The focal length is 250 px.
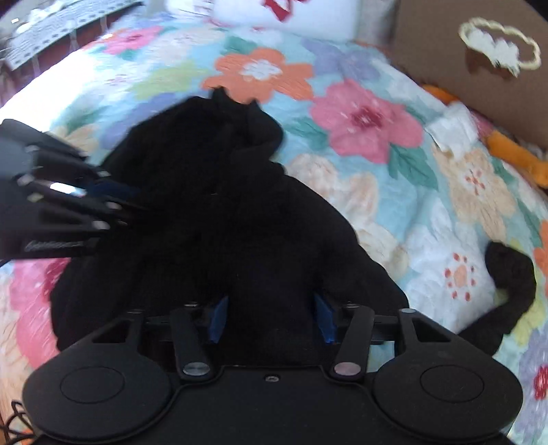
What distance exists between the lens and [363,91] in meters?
0.30

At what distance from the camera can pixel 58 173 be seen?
0.386ft

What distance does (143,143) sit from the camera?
200mm

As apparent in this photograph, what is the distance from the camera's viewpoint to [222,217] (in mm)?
174

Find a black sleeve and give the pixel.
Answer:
(510, 274)

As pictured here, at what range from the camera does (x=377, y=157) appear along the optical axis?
0.787 feet

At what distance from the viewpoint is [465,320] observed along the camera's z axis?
0.564ft

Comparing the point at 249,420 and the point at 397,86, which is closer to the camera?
the point at 249,420

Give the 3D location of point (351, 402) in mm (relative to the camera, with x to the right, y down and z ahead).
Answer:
(17, 36, 46)

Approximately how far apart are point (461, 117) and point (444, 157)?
0.11 m

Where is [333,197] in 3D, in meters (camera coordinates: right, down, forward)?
(0.052, -0.033, 0.211)

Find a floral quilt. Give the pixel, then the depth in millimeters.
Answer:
[370, 119], 273 millimeters

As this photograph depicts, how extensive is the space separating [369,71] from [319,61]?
8.1 cm

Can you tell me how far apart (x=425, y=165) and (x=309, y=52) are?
10.74 inches

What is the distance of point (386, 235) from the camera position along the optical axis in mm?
201

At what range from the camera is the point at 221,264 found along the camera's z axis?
6.19 inches

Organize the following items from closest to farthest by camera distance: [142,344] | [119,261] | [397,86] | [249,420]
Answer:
[249,420] → [142,344] → [119,261] → [397,86]

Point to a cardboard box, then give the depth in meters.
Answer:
(445,68), 0.281 meters

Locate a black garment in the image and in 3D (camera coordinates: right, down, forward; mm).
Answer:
[223,205], at (-34, -22, 177)

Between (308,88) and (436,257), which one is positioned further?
(308,88)

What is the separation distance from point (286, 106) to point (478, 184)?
0.868ft
